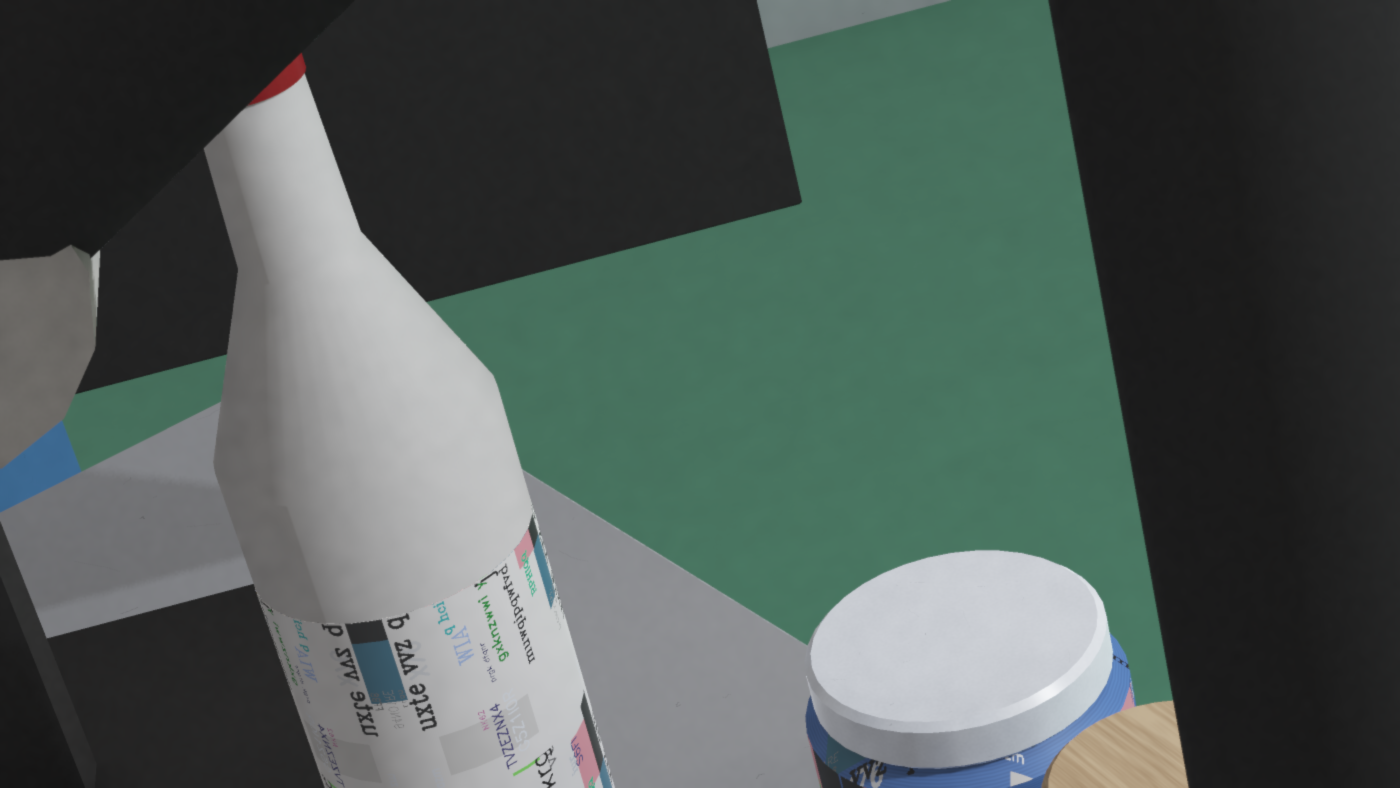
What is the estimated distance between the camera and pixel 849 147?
10.141 ft

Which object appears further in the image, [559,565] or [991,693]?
[559,565]

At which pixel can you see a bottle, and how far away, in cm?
(381,494), 73.3 cm

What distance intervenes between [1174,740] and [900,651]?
10.0 centimetres

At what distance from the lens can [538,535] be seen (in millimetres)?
782

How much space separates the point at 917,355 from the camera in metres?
2.679

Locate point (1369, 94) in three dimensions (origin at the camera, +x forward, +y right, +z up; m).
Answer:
(0.405, 0.092, 0.041)

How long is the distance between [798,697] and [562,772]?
164mm

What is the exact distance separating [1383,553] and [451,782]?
383 millimetres

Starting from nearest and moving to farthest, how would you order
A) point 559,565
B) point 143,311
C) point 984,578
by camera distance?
point 984,578, point 143,311, point 559,565

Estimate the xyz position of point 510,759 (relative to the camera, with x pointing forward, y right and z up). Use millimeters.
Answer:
(779, -50, -96)

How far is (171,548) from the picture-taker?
111.3 centimetres

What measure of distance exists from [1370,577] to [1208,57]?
0.292ft

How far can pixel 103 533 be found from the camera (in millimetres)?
1134

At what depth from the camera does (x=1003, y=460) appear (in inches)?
98.10

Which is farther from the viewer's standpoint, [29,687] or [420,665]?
[29,687]

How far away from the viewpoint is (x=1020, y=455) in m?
2.493

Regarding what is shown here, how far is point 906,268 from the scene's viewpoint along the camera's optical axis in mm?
2829
